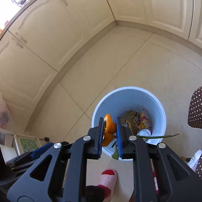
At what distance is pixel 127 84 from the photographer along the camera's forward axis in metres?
0.596

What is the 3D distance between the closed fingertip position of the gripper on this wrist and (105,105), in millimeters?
210

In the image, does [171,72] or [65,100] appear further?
[65,100]

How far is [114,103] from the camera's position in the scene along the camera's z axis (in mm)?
372

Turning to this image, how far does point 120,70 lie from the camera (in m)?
0.650

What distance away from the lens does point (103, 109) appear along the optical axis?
34.8cm

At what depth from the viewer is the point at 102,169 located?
490 millimetres

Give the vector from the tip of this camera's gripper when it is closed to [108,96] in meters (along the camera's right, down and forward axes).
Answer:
(0.011, -0.044, 0.189)

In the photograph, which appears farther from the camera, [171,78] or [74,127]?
[74,127]

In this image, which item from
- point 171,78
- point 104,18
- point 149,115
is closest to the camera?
point 149,115

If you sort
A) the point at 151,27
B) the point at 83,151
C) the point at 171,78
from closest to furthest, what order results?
the point at 83,151, the point at 171,78, the point at 151,27

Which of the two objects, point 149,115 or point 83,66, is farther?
point 83,66

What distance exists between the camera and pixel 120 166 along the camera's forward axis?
457mm

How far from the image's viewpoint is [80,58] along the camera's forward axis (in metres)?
0.886

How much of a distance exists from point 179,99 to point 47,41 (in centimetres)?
102.4

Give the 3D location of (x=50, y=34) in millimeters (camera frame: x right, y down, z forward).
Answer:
(-413, -513, 544)

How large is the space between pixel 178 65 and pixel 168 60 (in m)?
0.087

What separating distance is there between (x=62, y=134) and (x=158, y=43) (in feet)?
3.532

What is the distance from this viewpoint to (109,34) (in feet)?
2.794

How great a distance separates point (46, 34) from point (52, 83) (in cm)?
47.2

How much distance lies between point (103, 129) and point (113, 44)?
2.863 ft

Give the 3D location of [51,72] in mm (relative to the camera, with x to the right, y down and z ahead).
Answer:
(-463, -251, 775)

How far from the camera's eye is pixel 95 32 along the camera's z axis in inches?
30.97

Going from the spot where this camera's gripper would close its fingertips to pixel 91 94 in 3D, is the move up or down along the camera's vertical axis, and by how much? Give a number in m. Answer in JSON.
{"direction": "up", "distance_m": 0.077}

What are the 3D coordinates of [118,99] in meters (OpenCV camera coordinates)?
(0.066, -0.004, 0.359)

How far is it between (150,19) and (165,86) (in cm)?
61.7

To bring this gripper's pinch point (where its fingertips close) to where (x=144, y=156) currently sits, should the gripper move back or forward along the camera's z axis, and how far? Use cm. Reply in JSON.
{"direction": "back", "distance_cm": 7.4}
